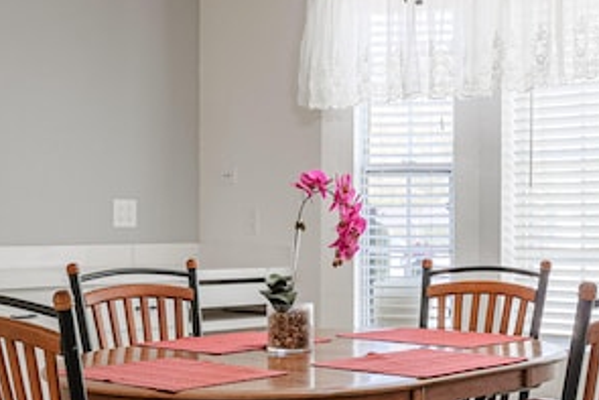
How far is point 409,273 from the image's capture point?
4.67 metres

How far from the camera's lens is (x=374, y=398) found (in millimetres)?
2448

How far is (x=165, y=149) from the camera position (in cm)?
531

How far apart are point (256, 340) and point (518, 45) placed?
1636mm

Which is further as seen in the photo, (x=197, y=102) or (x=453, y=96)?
(x=197, y=102)

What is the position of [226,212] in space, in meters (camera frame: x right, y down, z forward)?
(-0.34, 0.06, 5.30)

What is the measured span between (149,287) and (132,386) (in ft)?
3.76

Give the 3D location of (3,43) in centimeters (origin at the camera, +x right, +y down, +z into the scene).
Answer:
(-122, -65, 471)

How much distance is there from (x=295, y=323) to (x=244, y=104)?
7.89 ft

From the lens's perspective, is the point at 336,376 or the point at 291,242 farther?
the point at 291,242

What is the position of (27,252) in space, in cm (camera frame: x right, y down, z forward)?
(-114, 22, 475)

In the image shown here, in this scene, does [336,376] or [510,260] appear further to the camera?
[510,260]

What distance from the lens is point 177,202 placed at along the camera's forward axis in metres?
5.35

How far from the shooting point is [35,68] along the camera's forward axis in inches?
190

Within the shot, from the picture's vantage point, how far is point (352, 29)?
4731 mm

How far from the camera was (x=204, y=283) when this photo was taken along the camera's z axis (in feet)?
15.0

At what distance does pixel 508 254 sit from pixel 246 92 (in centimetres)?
156

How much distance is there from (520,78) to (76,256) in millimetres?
2081

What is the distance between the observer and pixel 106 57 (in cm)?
508

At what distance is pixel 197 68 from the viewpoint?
215 inches

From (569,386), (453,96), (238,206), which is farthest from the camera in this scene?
(238,206)

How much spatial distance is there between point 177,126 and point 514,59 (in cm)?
185

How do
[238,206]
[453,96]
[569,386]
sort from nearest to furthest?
[569,386] < [453,96] < [238,206]
